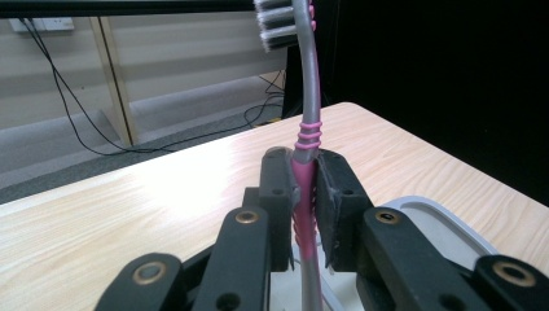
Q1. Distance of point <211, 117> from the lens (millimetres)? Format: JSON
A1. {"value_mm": 1826}

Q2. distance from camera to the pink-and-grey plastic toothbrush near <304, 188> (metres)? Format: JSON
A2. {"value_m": 0.097}

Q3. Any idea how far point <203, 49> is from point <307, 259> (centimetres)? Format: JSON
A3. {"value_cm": 151.8}

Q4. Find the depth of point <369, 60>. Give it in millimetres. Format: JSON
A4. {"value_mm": 1087}

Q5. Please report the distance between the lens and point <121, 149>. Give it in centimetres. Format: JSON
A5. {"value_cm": 145.6}

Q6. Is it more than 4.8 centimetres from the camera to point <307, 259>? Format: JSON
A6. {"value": true}

